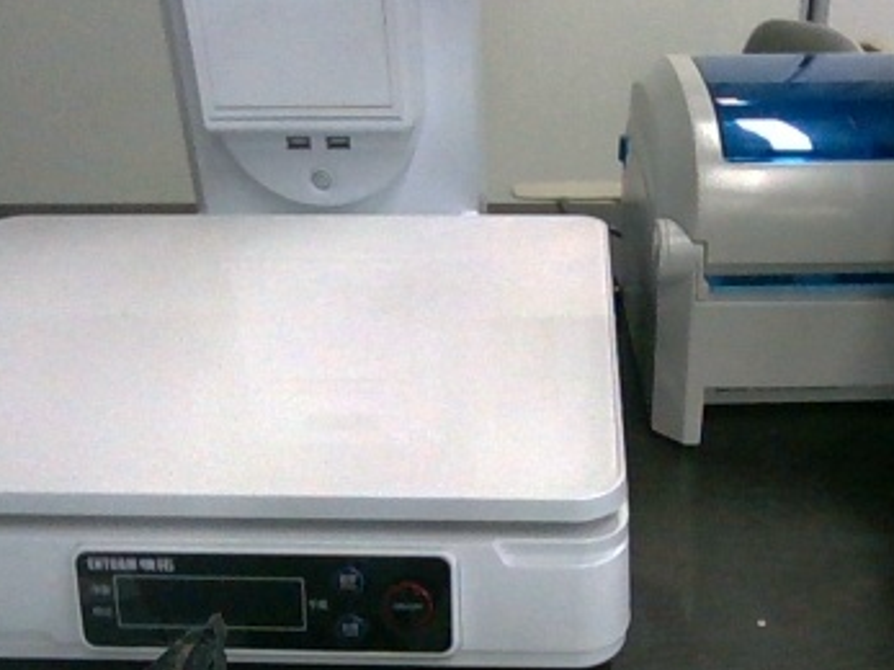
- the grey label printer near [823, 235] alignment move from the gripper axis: 12 cm right / 10 cm down.
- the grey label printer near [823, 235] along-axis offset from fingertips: 39 cm.
